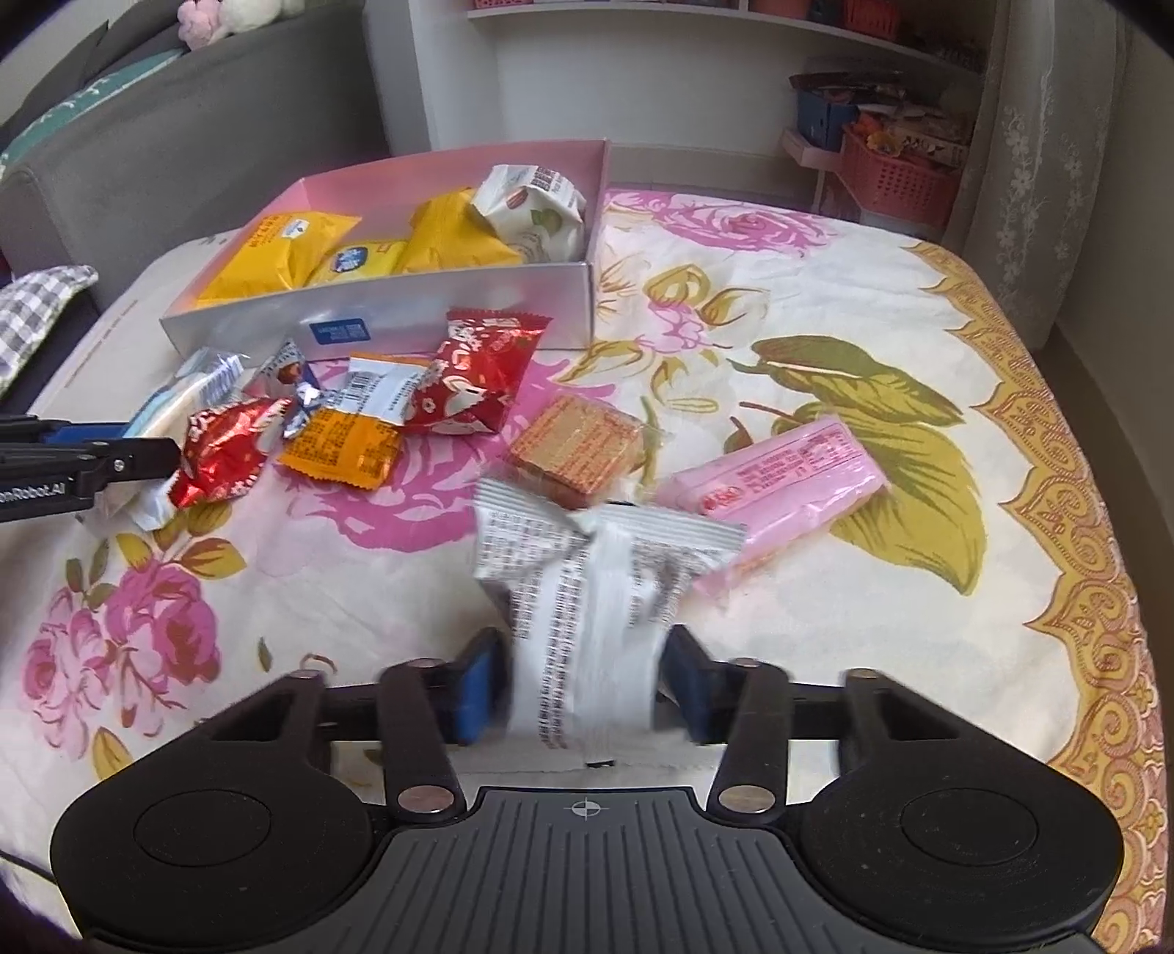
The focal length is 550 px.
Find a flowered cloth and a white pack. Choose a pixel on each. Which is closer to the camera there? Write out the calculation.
Flowered cloth: pixel (980, 581), depth ≈ 17.3 cm
White pack: pixel (588, 588), depth ≈ 12.0 cm
Compare the depths: 12.0 < 17.3
Closer to the camera: white pack
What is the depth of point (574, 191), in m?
0.256
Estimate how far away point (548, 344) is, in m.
0.246
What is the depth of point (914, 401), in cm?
23.1
